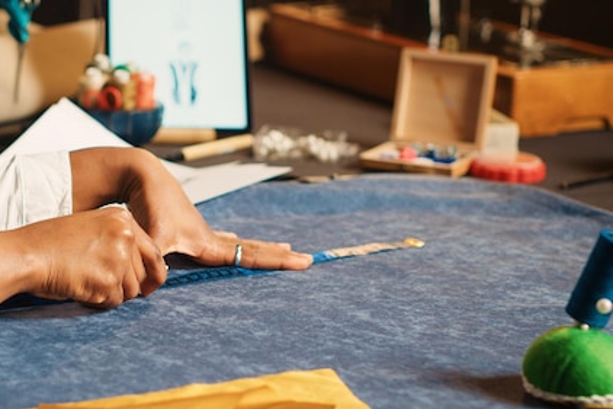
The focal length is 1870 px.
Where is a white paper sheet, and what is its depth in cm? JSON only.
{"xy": [92, 133], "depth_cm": 207.1}
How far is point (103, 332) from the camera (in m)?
1.605
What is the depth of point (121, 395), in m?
1.487
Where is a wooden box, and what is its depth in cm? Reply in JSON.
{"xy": [437, 112], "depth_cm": 226.1}
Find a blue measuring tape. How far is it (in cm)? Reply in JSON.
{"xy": [227, 271], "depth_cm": 175.6}
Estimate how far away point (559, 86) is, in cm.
237.7
